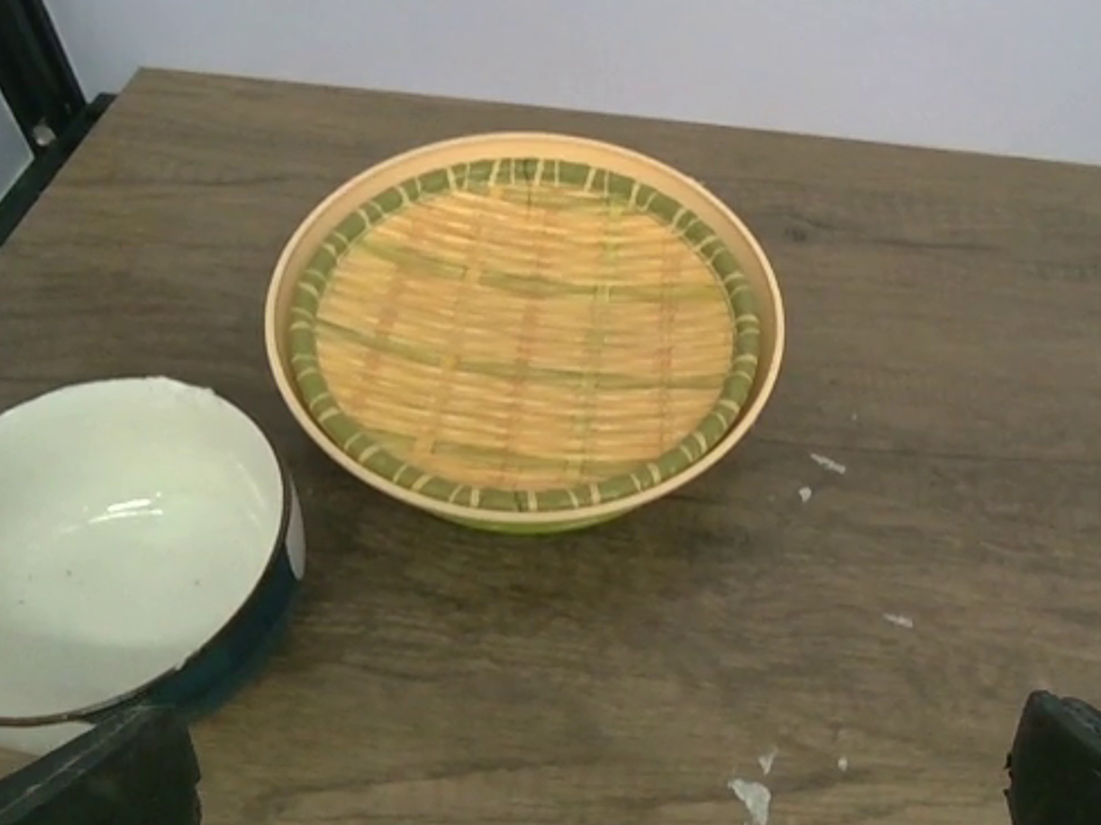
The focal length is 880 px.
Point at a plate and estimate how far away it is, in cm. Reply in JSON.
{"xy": [524, 329], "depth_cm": 35.2}
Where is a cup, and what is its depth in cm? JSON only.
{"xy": [79, 545], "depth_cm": 29.7}
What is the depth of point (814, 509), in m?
0.34
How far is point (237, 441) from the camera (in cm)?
28.1
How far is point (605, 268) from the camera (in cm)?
36.9
